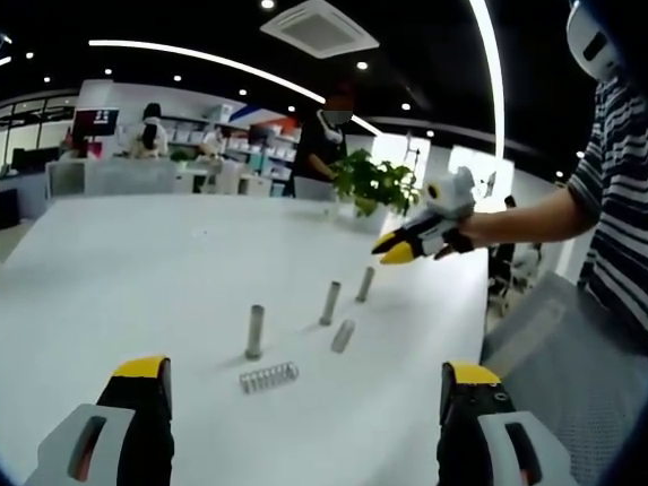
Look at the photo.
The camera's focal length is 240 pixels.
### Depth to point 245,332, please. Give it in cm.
24.1 centimeters

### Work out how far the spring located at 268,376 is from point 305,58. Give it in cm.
423.7 centimeters

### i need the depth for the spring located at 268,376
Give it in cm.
18.3 centimeters

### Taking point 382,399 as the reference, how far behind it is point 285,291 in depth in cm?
16.9 centimeters

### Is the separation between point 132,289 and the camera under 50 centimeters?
yep

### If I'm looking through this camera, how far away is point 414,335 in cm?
30.7 centimeters

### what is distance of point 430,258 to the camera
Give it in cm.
78.2 centimeters

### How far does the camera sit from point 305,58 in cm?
303.1 centimeters

